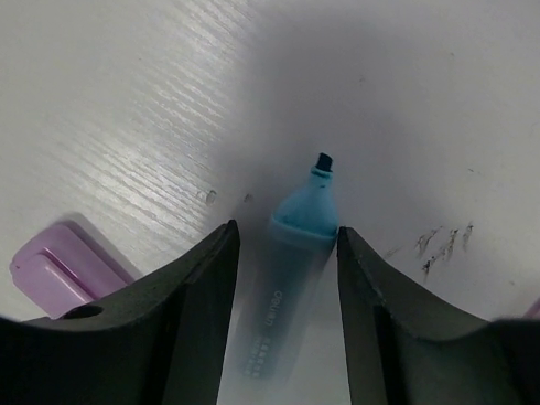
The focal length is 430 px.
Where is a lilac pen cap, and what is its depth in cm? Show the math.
Position in the image: (55, 268)
Endpoints: (38, 305), (89, 249)
Size in the image = √((89 − 38)² + (305 − 249)²) = 76 px
Physical size ≈ 2.3 cm
Depth = focal length × physical size / size in the image = 430 × 2.3 / 76 = 13.0 cm
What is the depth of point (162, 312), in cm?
7.5
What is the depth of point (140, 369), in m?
0.063
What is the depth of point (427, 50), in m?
0.138
